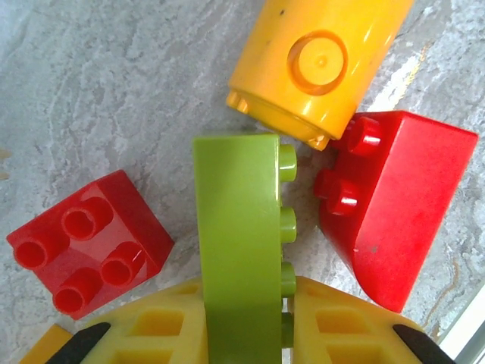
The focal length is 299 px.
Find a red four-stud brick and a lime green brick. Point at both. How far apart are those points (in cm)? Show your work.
Red four-stud brick: at (91, 250), depth ≈ 8.3 cm
Lime green brick: at (238, 243), depth ≈ 6.7 cm
Difference across the image ≈ 4.3 cm
Depth difference = 8.3 − 6.7 = 1.6 cm
Straight-line distance = √(difference across the image² + depth difference²) = √(4.3² + 1.6²) = 4.6 cm
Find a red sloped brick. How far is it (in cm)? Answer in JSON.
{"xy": [394, 205], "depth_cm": 6.9}
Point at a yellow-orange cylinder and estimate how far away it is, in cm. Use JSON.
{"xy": [318, 60], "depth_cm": 6.2}
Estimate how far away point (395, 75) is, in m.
0.09
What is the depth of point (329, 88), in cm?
6.5
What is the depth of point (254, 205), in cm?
6.6
